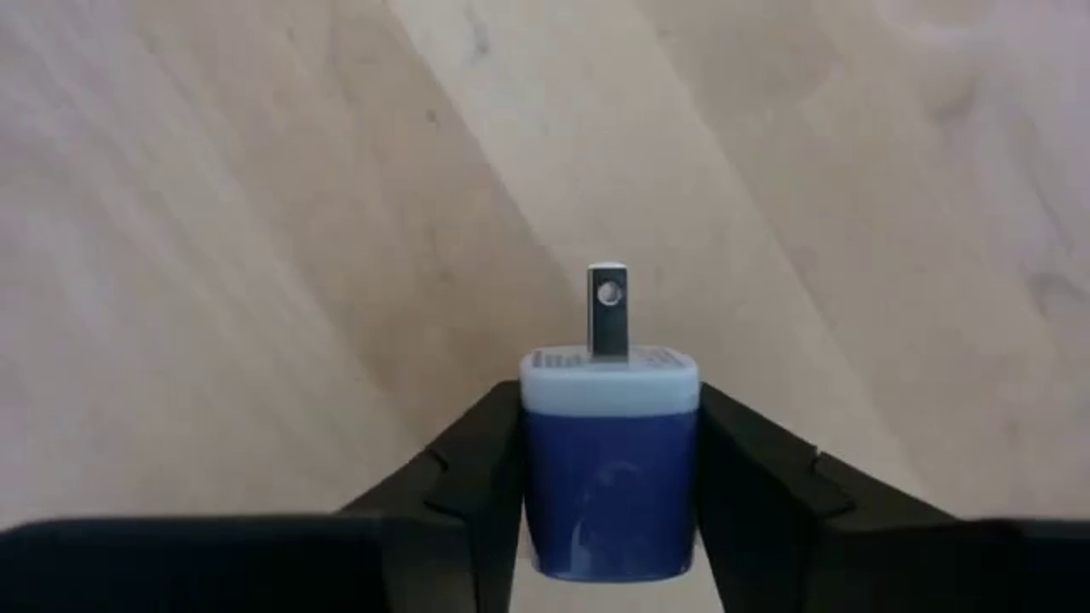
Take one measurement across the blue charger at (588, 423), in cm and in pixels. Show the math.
Physical size: about 2.7 cm
Opposite edges: (527, 423), (695, 423)
Apparent size = 695 - 527 = 168 px
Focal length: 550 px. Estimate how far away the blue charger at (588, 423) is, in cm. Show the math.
Distance = focal length * physical size / apparent size = 550 * 2.7 / 168 = 8.8 cm
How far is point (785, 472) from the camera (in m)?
0.068
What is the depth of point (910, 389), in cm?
13.2
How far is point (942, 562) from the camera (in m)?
0.042
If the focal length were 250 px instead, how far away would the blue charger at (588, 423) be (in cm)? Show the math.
Distance = focal length * physical size / apparent size = 250 * 2.7 / 168 = 4.0 cm
